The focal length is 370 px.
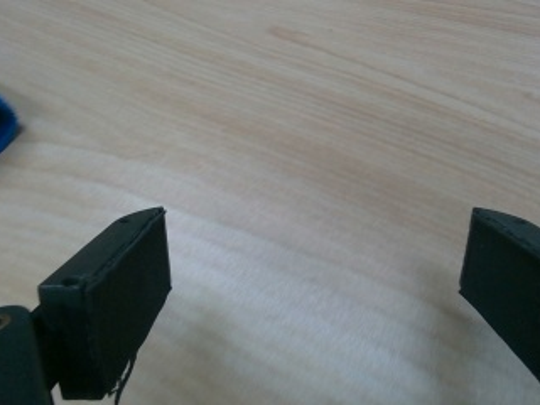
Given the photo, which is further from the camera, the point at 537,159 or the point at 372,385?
the point at 537,159

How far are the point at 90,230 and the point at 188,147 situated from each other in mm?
48

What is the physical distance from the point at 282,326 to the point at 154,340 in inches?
1.55

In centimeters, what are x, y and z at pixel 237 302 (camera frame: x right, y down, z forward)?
(-1.0, 3.2, 11.6)

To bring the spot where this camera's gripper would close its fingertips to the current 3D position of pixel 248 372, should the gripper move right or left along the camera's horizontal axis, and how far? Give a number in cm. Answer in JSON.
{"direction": "left", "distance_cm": 1.9}

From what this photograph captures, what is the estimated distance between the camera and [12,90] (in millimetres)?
178

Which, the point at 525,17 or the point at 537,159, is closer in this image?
the point at 537,159

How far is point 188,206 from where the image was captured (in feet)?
0.444

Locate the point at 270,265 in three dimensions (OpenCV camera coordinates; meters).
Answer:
(0.000, 0.021, 0.121)

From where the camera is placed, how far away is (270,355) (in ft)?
0.352

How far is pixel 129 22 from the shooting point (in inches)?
7.71

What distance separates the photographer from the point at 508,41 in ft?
0.522

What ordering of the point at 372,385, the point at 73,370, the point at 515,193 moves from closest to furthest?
the point at 73,370 < the point at 372,385 < the point at 515,193

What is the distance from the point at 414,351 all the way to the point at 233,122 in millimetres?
107

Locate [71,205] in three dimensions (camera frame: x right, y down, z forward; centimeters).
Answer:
(-7.5, 0.1, 14.1)

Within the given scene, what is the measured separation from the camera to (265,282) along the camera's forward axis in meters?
0.118

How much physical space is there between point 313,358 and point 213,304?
0.035m

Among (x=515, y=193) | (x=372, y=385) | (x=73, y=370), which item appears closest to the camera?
(x=73, y=370)

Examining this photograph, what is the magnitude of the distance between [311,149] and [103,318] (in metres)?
0.098

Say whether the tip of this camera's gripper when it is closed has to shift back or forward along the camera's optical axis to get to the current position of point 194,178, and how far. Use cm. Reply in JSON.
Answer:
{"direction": "forward", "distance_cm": 2.9}

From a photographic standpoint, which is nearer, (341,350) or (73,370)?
(73,370)

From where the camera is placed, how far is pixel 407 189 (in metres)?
0.128

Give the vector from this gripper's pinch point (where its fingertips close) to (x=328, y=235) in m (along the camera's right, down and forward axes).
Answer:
(0.006, 0.005, 0.012)

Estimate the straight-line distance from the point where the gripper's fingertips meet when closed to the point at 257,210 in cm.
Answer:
2.7

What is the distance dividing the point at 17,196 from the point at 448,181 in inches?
6.43

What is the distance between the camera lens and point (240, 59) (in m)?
0.172

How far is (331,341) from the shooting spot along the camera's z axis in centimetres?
10.7
